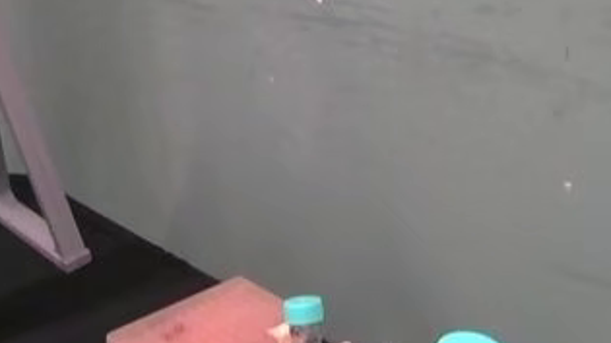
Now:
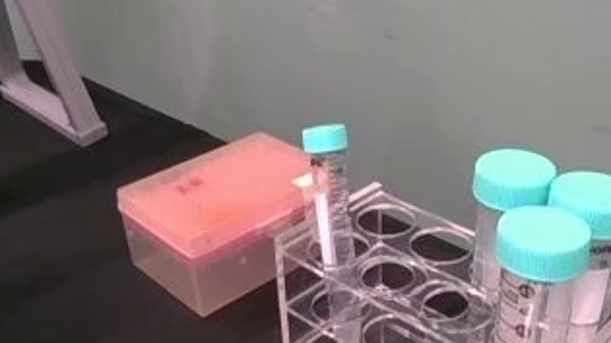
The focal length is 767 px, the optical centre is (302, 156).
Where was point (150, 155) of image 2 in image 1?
[132, 285]
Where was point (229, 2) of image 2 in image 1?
[207, 119]
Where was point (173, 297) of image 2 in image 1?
out of view
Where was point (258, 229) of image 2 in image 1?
out of view
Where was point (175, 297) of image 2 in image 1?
out of view
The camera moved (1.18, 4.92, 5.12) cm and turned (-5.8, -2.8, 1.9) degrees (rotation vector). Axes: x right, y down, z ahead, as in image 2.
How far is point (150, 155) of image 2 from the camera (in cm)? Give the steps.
Match in image 1: (132, 285)
Lens distortion: small
Without the rotation = (132, 285) rotated by (5.8, 2.8, -1.9) degrees = (176, 210)
Shift in y = 210 - 155 = 55 px
Pixels from centre = 210 - 156 = 54 px
Depth = (focal length * move down - pixels from centre * move ahead) / shift = (767 * 4.92 - 54 * 5.12) / 55 = (3773.64 - 276.48) / 55 = 3497.16 / 55 = 63.6 cm
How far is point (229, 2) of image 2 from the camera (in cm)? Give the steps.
Match in image 1: (207, 119)
Lens distortion: small
Without the rotation = (207, 119) rotated by (5.8, 2.8, -1.9) degrees = (242, 43)
Shift in y = 43 - 2 = 41 px
Pixels from centre = 43 - 156 = -113 px
Depth = (focal length * move down - pixels from centre * move ahead) / shift = (767 * 4.92 - (-113) * 5.12) / 41 = (3773.64 - (-578.56)) / 41 = 4352.2 / 41 = 106.2 cm
